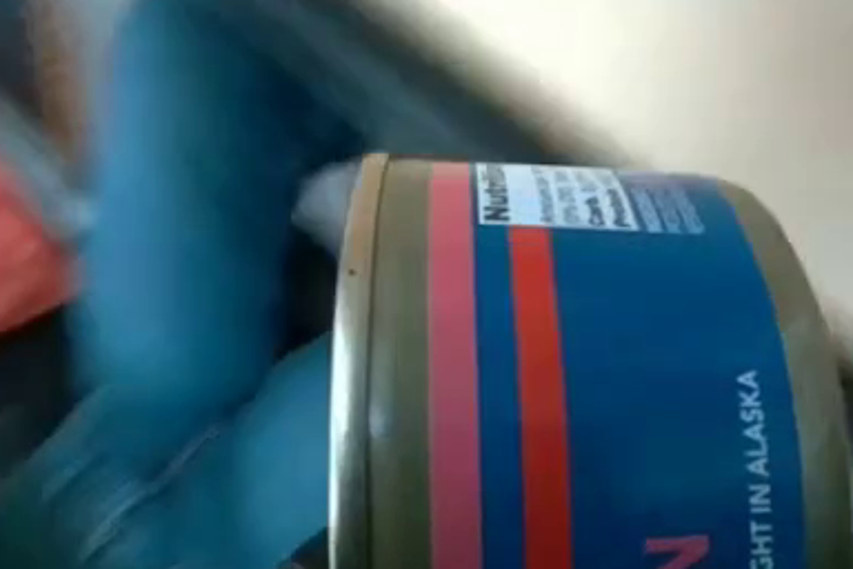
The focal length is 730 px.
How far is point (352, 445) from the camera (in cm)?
6.1
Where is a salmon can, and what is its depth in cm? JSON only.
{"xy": [589, 461], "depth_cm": 6.2}
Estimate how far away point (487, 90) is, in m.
0.189
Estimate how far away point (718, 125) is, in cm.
16.3
